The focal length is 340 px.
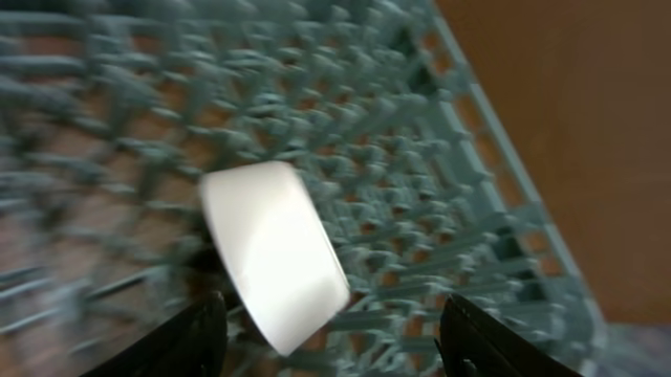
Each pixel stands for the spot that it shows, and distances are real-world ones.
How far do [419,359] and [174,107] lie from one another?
1.032 ft

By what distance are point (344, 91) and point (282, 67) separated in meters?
0.077

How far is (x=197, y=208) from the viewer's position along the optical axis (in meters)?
0.265

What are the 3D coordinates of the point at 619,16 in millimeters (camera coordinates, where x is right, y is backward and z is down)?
(356, -420, -213)

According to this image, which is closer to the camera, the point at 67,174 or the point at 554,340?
the point at 67,174

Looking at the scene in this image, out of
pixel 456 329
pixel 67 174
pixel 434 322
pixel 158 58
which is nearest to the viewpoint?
pixel 456 329

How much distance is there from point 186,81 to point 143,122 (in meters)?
0.053

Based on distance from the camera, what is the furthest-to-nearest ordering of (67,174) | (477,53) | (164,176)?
(477,53) > (164,176) > (67,174)

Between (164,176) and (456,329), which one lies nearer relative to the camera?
(456,329)

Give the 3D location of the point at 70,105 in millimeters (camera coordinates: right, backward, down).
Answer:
(-187, -241, -59)

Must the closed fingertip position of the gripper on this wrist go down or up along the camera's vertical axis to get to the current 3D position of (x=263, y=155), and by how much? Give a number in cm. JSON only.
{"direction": "up", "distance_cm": 6.4}

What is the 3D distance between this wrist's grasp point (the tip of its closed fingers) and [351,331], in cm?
22.2

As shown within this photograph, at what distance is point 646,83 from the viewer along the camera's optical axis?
42.3cm

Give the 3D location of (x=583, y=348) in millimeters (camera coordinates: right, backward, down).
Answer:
(274, -368, 176)

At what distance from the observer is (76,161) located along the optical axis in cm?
23.2

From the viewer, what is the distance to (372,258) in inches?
13.59

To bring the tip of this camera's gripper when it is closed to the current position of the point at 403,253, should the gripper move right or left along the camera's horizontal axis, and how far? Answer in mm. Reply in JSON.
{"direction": "right", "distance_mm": 77}

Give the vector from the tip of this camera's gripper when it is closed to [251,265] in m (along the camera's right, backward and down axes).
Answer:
(-0.041, -0.079, 0.005)

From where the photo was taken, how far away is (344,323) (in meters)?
0.296

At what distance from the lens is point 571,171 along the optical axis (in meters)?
0.515

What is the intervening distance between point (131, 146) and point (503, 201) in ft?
1.324

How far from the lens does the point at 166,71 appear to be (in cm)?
28.0

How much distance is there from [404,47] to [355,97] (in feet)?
0.383

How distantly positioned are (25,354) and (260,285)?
0.465 ft

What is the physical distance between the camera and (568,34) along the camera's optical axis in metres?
0.459

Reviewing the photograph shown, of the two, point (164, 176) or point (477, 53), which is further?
point (477, 53)

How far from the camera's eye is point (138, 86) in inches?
10.63
